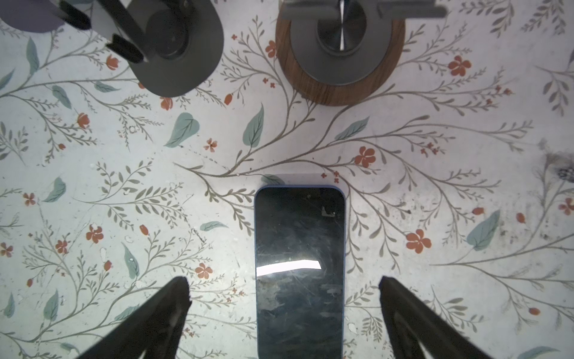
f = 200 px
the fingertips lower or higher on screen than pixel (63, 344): Higher.
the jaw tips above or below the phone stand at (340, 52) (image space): Below.
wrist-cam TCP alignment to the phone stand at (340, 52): 3.9 cm to the right and 9.7 cm up.
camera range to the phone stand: 14.4 cm.
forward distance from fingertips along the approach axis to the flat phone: 5.2 cm.
